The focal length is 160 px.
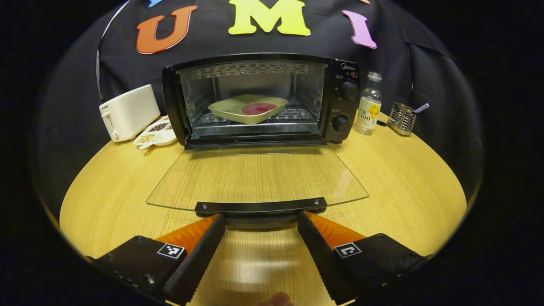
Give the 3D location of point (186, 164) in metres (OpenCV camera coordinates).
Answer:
(-0.155, 0.025, 0.245)

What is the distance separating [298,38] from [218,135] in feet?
1.813

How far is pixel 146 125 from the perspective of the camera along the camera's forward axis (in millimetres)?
368

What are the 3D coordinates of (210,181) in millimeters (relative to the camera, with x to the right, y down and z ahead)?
(-93, 49, 215)

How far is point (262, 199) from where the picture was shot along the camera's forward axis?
189 mm

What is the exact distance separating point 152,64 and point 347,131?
28.98 inches

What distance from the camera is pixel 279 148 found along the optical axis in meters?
0.289

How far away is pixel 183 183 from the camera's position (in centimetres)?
20.5

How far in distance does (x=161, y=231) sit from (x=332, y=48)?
809 mm

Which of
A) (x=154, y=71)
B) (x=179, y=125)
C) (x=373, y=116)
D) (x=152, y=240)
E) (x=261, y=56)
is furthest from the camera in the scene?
(x=154, y=71)

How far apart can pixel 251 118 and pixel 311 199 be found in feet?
0.594

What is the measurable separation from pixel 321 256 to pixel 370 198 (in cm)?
15.5

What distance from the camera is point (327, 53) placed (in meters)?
0.476

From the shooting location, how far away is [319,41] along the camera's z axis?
44.4cm

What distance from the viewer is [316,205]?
150mm

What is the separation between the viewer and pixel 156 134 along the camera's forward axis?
316 millimetres

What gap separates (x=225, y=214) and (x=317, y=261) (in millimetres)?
104

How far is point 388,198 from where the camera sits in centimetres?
17.7

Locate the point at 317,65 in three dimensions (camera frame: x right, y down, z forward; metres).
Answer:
(0.079, -0.164, 0.207)

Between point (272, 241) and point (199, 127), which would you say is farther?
point (199, 127)

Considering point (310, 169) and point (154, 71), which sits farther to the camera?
point (154, 71)

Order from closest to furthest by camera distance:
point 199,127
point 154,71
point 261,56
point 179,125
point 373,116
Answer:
point 261,56
point 179,125
point 199,127
point 373,116
point 154,71

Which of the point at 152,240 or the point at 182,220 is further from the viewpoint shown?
the point at 182,220
